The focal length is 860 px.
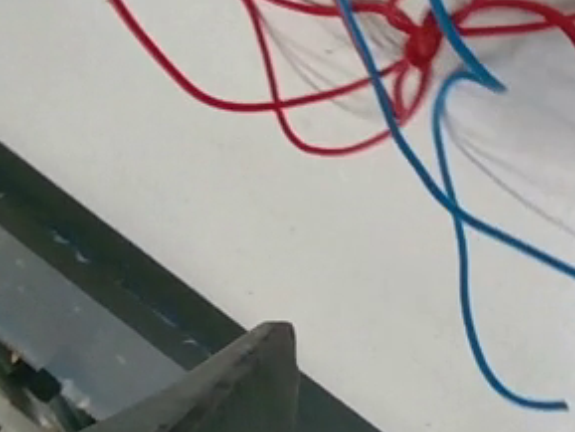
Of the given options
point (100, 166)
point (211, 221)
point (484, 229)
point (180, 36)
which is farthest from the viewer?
point (100, 166)

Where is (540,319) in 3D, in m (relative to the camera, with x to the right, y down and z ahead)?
(0.067, 0.028, 0.221)

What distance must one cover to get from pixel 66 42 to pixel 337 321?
13.0cm

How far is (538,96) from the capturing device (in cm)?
16.4

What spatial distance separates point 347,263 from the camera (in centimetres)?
27.6

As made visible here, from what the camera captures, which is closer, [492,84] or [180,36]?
[492,84]

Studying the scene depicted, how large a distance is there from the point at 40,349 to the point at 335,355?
1.779ft

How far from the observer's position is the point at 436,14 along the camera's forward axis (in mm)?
168

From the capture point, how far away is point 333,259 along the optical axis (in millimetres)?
281

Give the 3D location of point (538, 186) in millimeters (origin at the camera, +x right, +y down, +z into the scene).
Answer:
(55, -7, 183)

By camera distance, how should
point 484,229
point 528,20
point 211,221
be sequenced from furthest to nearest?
1. point 211,221
2. point 484,229
3. point 528,20

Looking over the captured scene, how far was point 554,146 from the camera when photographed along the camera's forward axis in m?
0.171

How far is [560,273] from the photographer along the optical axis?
0.200m

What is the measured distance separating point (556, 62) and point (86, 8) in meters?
0.163

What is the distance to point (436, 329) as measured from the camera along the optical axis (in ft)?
0.874

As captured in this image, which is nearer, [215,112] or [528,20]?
[528,20]

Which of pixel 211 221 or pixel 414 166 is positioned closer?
pixel 414 166

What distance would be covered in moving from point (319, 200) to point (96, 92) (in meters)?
0.100

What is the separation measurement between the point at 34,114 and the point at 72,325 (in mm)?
309

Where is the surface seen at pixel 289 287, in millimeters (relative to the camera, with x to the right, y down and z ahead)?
(1, 26, 323)

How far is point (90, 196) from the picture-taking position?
40.3cm

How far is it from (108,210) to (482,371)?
0.198 metres

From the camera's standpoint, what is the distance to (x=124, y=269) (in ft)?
1.487
